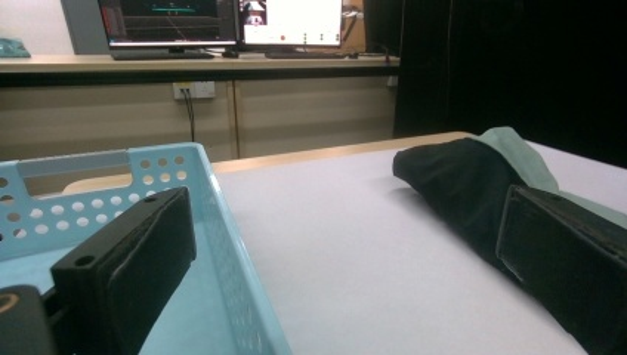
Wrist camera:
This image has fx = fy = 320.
Of point (574, 98) and the garment at pixel (457, 184), which is a longer way from the camera? Answer: Point (574, 98).
Of point (340, 113) and point (491, 290), which is a longer way from the camera? Answer: Point (340, 113).
Of point (281, 317) and point (475, 194), which is a longer way from the camera? Answer: Point (475, 194).
Work out how far point (147, 111) is from the camera's viewpoint. Answer: 132.0 cm.
In this picture, how far from the camera is point (129, 53)? Answer: 144.5 cm.
In the actual world, point (147, 111) is how far from the garment at pixel (457, 184)? Answer: 132.4 cm.
